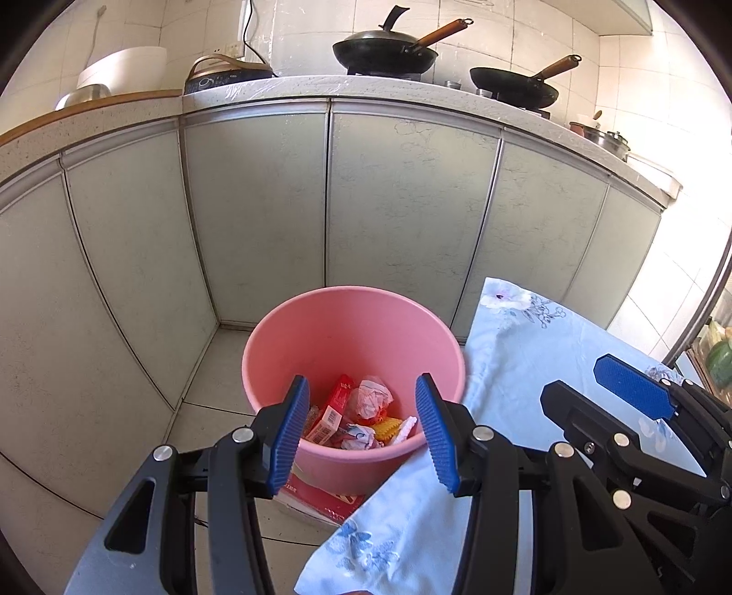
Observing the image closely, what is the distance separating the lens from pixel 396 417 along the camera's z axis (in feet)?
1.371

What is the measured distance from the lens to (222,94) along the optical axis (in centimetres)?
42.9

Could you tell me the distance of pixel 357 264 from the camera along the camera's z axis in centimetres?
73.6

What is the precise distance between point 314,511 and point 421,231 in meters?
0.636

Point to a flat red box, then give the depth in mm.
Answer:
[320,497], 349 mm

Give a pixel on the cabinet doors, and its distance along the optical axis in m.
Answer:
(403, 202), 0.623 m

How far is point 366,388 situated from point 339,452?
212 mm

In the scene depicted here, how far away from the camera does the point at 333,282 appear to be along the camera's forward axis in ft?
2.525

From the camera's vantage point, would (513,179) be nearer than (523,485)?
No

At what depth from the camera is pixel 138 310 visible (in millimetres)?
461

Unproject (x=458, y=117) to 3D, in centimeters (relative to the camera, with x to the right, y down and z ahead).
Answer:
(20.5, -42.3, 48.6)

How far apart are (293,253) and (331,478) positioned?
0.576 metres

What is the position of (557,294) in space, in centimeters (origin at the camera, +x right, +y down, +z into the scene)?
(64.0, -5.4, 77.8)

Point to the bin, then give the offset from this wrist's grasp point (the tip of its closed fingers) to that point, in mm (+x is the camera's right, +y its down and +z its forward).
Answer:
(352,362), offset (-16, 41, 284)

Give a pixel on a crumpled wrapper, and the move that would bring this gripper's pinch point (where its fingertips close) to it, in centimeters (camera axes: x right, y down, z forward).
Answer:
(373, 398), offset (1.3, 8.8, 25.1)

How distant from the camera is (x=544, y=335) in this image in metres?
0.326

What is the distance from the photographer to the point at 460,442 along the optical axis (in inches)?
2.90

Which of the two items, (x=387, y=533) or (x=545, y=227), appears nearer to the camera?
(x=387, y=533)

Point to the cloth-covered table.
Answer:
(526, 357)

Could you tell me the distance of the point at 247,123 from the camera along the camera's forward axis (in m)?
0.493

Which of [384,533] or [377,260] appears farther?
[377,260]

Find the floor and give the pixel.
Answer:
(215, 366)

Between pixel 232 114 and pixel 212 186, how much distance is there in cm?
19.1
